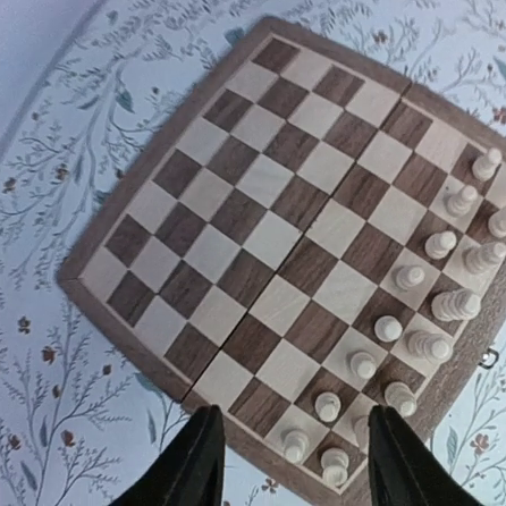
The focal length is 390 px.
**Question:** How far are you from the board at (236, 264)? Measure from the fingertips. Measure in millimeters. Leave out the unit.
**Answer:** 164

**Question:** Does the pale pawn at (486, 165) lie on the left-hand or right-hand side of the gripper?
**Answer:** right

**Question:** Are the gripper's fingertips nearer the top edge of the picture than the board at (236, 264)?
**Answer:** No

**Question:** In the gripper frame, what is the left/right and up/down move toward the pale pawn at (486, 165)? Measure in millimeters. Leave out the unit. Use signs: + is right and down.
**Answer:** 129, -23

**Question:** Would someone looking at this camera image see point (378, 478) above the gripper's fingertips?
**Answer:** No

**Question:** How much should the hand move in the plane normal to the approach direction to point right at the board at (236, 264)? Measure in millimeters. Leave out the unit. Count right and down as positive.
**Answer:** -39, 42

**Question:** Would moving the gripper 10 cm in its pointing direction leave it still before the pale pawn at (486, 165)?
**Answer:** Yes

